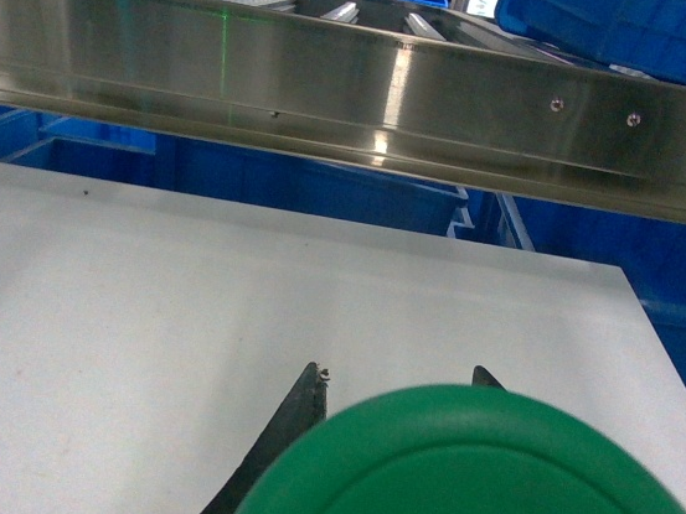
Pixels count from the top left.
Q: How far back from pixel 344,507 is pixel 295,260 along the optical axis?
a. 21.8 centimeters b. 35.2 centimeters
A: b
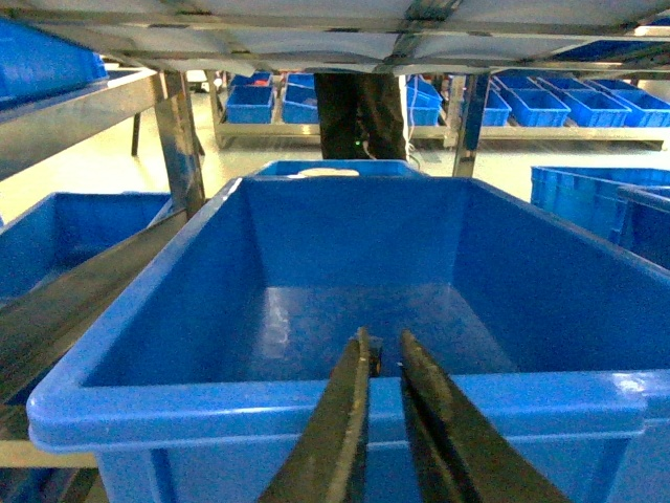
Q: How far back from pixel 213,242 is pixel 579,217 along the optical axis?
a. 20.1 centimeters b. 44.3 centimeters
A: b
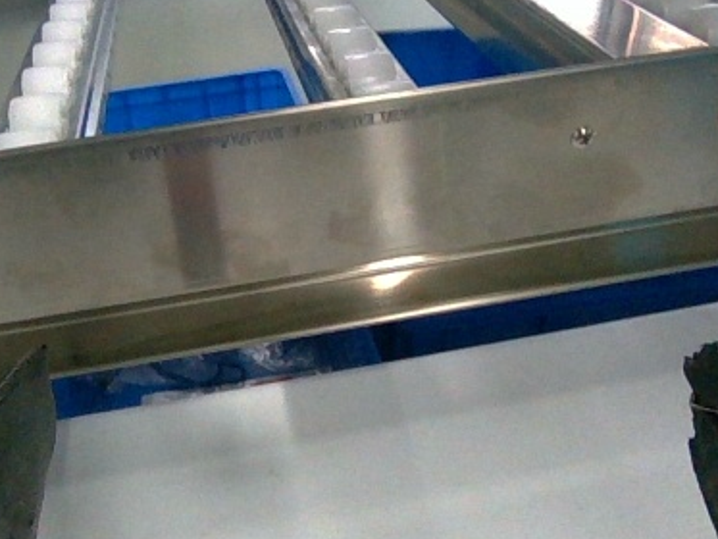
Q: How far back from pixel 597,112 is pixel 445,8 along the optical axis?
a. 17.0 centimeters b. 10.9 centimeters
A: a
